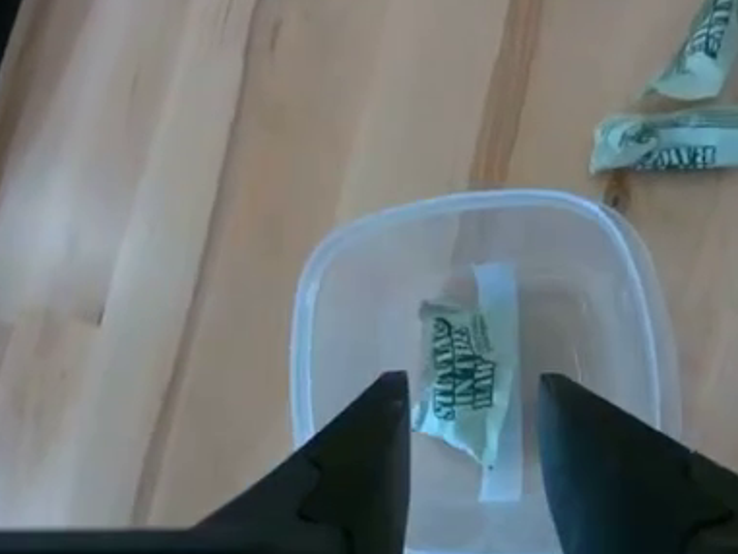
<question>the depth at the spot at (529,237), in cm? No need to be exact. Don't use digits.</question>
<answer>Nineteen centimetres.</answer>
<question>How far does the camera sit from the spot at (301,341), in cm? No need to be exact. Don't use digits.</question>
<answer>Sixteen centimetres.</answer>
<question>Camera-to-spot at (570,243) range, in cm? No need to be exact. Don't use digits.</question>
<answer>Nineteen centimetres.</answer>
